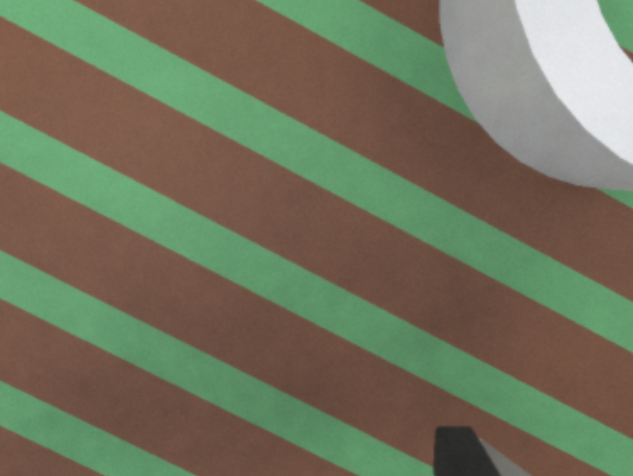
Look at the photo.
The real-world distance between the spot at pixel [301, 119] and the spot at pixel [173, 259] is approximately 5 cm.
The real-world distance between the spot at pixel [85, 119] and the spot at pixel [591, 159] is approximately 13 cm.
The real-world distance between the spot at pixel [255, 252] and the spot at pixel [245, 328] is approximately 2 cm.
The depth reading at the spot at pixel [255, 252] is 16 cm.
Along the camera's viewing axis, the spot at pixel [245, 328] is 16 cm out.
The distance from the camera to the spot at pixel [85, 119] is 15 cm.
